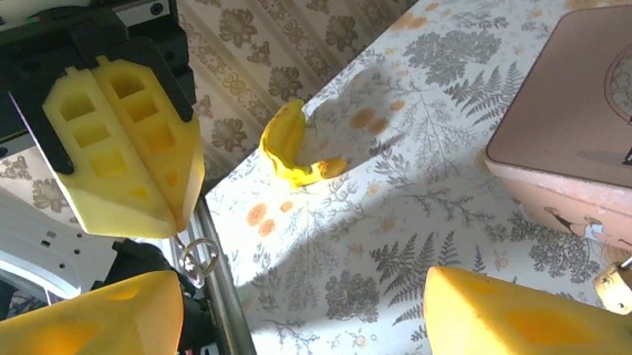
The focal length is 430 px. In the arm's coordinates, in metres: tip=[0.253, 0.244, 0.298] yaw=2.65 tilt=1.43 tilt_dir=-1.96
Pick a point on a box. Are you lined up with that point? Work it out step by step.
Box: at (568, 145)
Spot straight below the gripper: below the picture
Offset right in the picture ≈ 0.100 m
Offset up in the picture ≈ 0.180 m
Picture right, in the arm's axes = (cos(yaw), sin(yaw)) = (cos(2.65), sin(2.65)) = (-0.882, 0.472)
Picture up, in the arm's axes = (-sin(yaw), cos(yaw)) = (-0.472, -0.882)
Move = offset right × picture right + offset up × picture up = 0.100 × (-0.882, 0.472) + 0.180 × (-0.472, -0.882) = (-0.173, -0.112) m
Goal = tip + move = (0.253, 0.244) + (-0.173, -0.112) = (0.080, 0.132) m
Distance to move = √((-0.173)² + (-0.112)²) = 0.206 m
Lined up (within 0.02 m)? 0.206 ≥ 0.02, so no
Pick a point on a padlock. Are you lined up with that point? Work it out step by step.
Padlock: at (622, 292)
Spot straight below the gripper: below the picture
Offset right in the picture ≈ 0.080 m
Offset up in the picture ≈ 0.109 m
Picture right, in the arm's axes = (cos(yaw), sin(yaw)) = (cos(2.65), sin(2.65)) = (-0.882, 0.472)
Picture up, in the arm's axes = (-sin(yaw), cos(yaw)) = (-0.472, -0.882)
Move = offset right × picture right + offset up × picture up = 0.080 × (-0.882, 0.472) + 0.109 × (-0.472, -0.882) = (-0.122, -0.058) m
Goal = tip + move = (0.253, 0.244) + (-0.122, -0.058) = (0.131, 0.186) m
Distance to move = √((-0.122)² + (-0.058)²) = 0.135 m
Lined up (within 0.02 m)? 0.135 ≥ 0.02, so no
